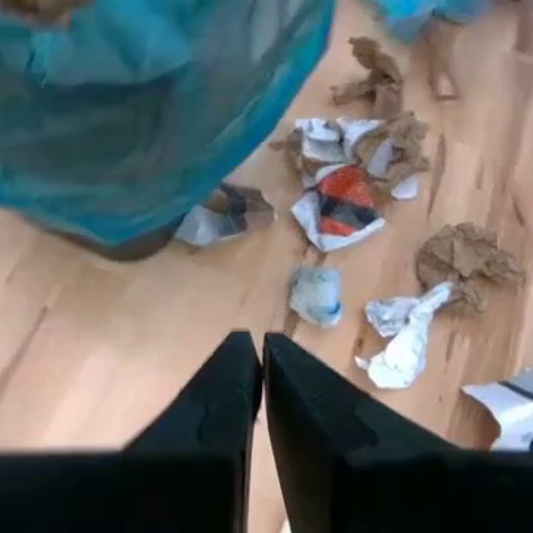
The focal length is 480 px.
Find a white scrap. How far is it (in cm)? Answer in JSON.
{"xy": [399, 316], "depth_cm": 37.4}
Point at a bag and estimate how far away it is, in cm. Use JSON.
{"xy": [86, 120], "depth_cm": 17.2}
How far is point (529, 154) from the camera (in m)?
0.47
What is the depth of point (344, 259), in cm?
40.6
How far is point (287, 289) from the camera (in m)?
0.39
